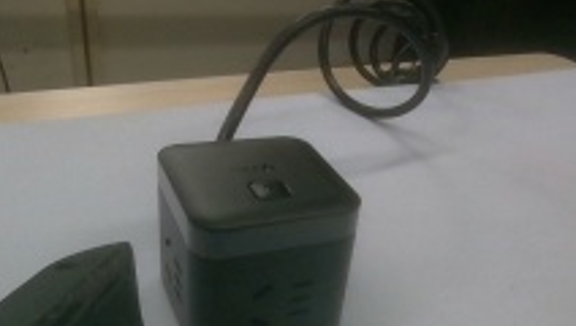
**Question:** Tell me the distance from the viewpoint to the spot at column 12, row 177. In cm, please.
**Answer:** Approximately 30.5cm

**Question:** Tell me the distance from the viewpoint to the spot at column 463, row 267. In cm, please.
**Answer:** Approximately 26.7cm

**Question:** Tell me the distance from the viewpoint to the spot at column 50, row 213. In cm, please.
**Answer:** Approximately 28.1cm

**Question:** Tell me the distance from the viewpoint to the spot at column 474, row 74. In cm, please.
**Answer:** Approximately 57.1cm

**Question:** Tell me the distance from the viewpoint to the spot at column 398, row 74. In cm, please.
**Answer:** Approximately 50.1cm

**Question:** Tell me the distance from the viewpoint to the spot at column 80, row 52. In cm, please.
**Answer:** Approximately 144.5cm

